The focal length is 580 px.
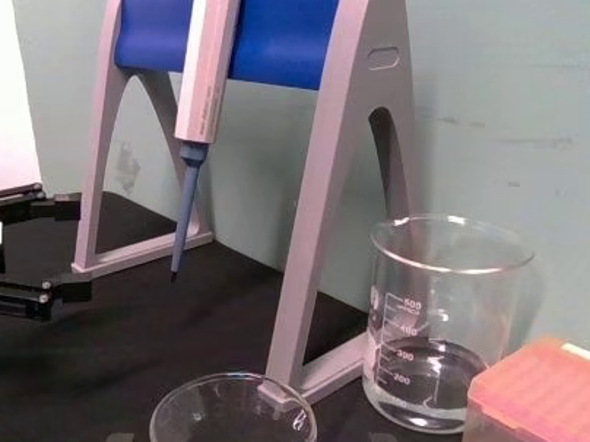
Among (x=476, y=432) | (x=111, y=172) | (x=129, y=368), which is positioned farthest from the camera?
(x=111, y=172)

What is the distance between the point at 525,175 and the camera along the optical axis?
1.283 feet

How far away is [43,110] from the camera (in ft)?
3.138

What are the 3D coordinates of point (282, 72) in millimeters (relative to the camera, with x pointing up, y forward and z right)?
(94, 376, -9)

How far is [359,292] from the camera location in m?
0.517

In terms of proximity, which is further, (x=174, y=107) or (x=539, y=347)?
(x=174, y=107)

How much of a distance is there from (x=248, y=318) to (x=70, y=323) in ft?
0.507

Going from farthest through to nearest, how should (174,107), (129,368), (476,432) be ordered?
(174,107)
(129,368)
(476,432)

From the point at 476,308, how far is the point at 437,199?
0.401ft

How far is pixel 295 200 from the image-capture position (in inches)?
21.86

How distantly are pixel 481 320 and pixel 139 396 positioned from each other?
0.750ft

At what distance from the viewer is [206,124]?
0.401m

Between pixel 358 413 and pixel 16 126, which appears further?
pixel 16 126

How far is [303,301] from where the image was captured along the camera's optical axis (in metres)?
0.356

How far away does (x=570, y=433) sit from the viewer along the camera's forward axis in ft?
0.985

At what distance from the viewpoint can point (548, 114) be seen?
37.3 centimetres

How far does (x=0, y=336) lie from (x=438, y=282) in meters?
0.348

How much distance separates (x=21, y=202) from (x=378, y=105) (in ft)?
0.778

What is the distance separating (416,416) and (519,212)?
15.0 cm

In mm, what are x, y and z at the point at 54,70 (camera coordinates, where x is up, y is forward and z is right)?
(237, 883, -377)

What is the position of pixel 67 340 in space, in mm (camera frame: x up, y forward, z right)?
(-98, 447, -186)

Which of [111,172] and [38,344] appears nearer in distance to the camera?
[38,344]

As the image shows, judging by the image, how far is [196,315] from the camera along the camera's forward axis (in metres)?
0.497
